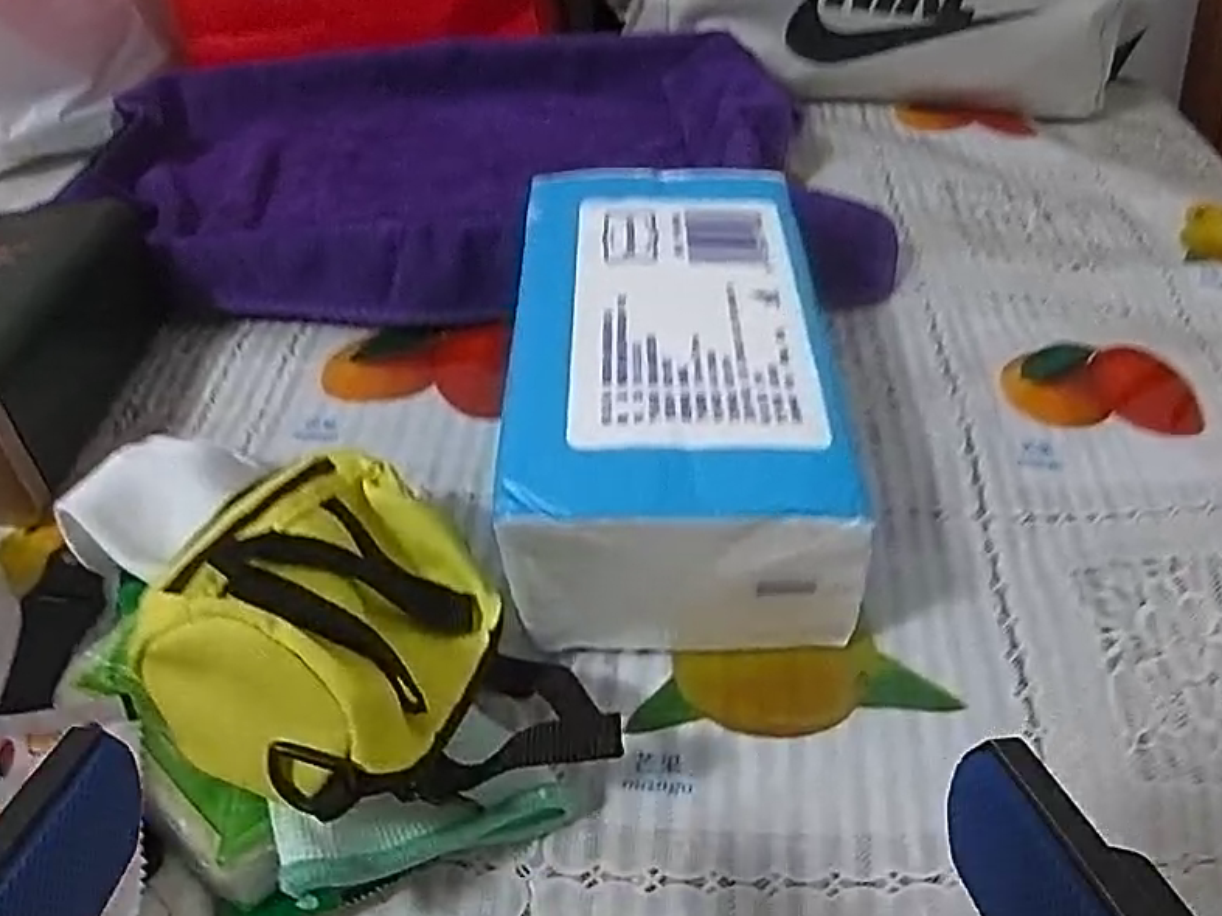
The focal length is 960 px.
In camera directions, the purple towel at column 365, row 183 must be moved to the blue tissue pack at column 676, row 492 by 11.7cm right, 14.4cm down and 23.4cm back.
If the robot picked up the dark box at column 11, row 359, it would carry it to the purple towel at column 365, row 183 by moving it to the right in the frame.
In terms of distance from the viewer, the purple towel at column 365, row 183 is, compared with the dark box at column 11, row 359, farther.
